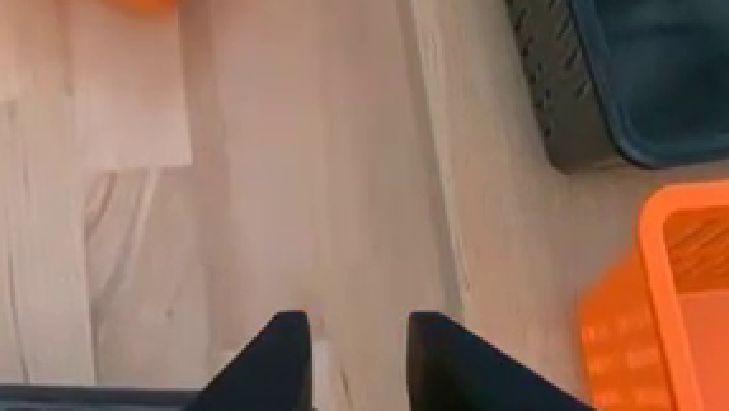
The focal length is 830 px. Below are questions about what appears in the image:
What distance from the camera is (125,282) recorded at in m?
0.328

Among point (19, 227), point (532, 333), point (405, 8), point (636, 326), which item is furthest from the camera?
point (19, 227)

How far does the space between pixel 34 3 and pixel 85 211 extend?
0.097m

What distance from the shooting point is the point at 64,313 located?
0.320 meters

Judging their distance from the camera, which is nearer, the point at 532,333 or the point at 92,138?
the point at 532,333

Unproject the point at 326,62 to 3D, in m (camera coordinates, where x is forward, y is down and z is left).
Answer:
(0.372, -0.064, 0.018)

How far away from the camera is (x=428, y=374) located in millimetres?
102

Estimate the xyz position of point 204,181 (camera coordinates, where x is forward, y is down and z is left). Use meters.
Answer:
(0.346, -0.010, 0.068)

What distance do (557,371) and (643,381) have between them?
41 mm

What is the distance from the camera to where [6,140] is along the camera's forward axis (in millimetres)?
332

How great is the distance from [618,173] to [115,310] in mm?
202

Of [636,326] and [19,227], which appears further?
[19,227]

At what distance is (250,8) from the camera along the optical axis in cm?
37.1

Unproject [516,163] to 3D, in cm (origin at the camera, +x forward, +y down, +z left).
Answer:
(21.0, -1.0, -3.7)

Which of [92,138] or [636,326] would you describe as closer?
[636,326]

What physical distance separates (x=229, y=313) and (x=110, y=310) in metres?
0.047

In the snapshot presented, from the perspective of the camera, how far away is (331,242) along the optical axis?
351mm

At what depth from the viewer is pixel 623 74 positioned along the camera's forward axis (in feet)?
0.756

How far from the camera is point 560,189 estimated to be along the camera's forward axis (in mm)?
210

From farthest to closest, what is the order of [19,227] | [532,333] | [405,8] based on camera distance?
[19,227], [405,8], [532,333]

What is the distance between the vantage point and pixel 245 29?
0.368 m

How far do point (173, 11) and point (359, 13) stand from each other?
3.31 inches

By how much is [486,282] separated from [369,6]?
0.710 ft
